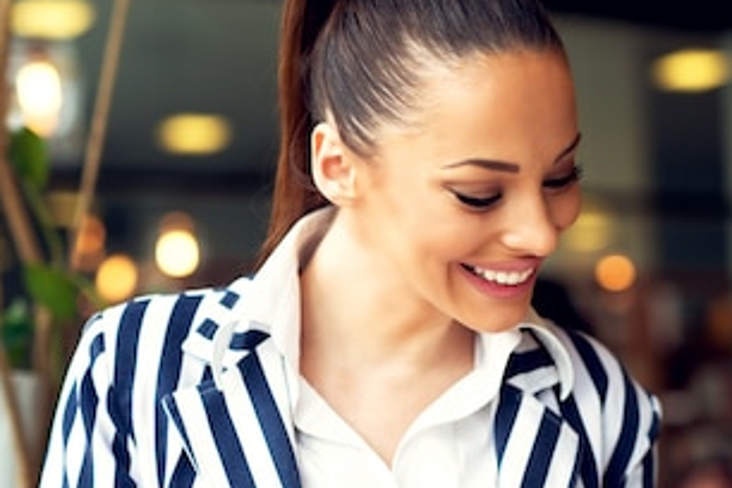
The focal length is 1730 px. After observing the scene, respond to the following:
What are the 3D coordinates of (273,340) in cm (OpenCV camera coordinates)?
(-9, 9, 166)

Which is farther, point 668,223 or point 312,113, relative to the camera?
point 668,223

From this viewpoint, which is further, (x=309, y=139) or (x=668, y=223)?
(x=668, y=223)

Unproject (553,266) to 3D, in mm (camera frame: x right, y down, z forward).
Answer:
(1006, 121, 9239)

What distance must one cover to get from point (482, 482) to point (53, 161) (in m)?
6.79

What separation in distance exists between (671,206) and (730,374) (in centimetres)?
117

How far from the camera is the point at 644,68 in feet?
31.6

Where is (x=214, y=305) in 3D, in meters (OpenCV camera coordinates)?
(-0.15, 0.06, 1.70)

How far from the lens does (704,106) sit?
9650mm

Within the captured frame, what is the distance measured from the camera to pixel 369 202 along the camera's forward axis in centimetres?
166

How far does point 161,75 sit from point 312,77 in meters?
7.13

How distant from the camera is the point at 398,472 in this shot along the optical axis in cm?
166

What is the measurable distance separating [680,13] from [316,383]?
713 cm

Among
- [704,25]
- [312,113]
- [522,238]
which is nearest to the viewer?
[522,238]

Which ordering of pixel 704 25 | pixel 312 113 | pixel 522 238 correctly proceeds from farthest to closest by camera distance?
pixel 704 25, pixel 312 113, pixel 522 238

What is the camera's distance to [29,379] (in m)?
2.45

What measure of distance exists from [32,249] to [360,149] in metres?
0.95

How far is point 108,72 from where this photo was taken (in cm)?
254

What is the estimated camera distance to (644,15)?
8.46 meters

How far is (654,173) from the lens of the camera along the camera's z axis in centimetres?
960

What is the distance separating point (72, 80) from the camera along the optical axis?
825 centimetres

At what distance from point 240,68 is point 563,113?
737cm

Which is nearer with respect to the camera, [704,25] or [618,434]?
[618,434]
